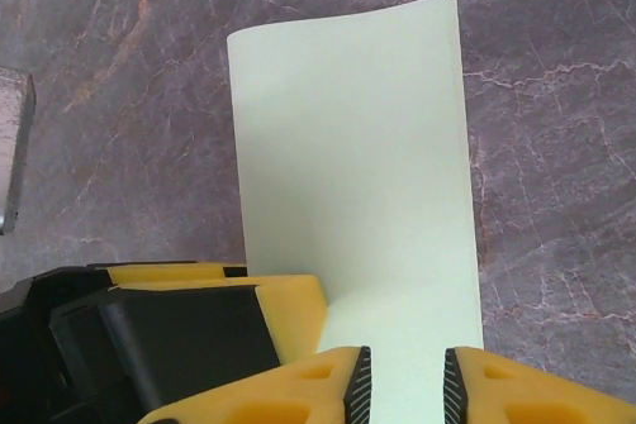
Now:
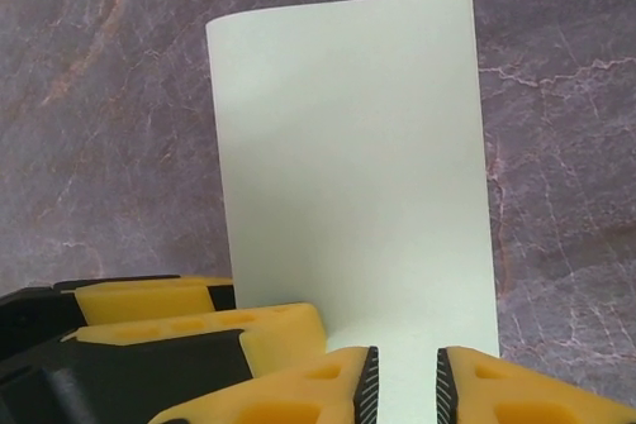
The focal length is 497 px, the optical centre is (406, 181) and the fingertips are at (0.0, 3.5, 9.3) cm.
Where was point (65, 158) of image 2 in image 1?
[85, 160]
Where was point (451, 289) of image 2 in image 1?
[440, 264]
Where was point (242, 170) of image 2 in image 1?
[256, 162]
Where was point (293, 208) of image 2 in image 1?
[301, 196]
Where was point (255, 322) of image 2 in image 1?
[268, 282]
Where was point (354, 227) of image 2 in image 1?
[354, 212]
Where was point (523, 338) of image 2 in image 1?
[502, 304]
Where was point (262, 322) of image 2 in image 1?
[274, 283]
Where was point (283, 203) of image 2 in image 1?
[292, 192]
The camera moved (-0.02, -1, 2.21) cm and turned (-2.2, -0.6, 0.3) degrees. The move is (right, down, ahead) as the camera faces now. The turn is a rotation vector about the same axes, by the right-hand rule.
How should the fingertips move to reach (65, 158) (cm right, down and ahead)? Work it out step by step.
Match in image 1: (85, 160)
Lens distortion: small
With the camera's turn undone = (85, 160) rotated by (2.2, 0.6, -0.3) degrees = (91, 143)
Shift in x = 91 − 65 = 26 px
Pixels from centre = 91 − 406 = -315 px
Depth = (focal length × move right − pixels from centre × move ahead) ÷ shift = (497 × (-0.02) − (-315) × 2.21) ÷ 26 = (-9.94 − (-696.15)) ÷ 26 = 686.21 ÷ 26 = 26.4 cm
Right of the camera ≈ -18.4 cm
Down from the camera ≈ -1.2 cm
Offset = (right, down, depth) − fingertips = (-18.4, -1.2, 26.4) − (0.0, 3.5, 9.3) = (-18.4, -4.7, 17.1) cm
Would the fingertips close on that exact spot? no
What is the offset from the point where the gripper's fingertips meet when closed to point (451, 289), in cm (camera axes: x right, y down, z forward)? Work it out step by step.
Match in image 1: (440, 264)
Lens distortion: small
With the camera's turn undone = (440, 264) rotated by (2.2, 0.6, -0.3) degrees = (445, 244)
Shift in y = 244 − 289 = -45 px
Pixels from centre = 244 − 181 = 63 px
Depth = (focal length × move down − pixels from centre × move ahead) ÷ shift = (497 × (-1) − 63 × 2.21) ÷ (-45) = (-497 − 139.23) ÷ (-45) = -636.23 ÷ (-45) = 14.1 cm
Right of the camera = (x − centre x) × depth ÷ focal length = (451 − 406) × 14.1 ÷ 497 = 1.3 cm
Down from the camera = (y − centre y) × depth ÷ focal length = (289 − 181) × 14.1 ÷ 497 = 3.1 cm
Offset = (right, down, depth) − fingertips = (1.3, 3.1, 14.1) − (0.0, 3.5, 9.3) = (1.3, -0.4, 4.8) cm
Would the fingertips close on that exact spot? no
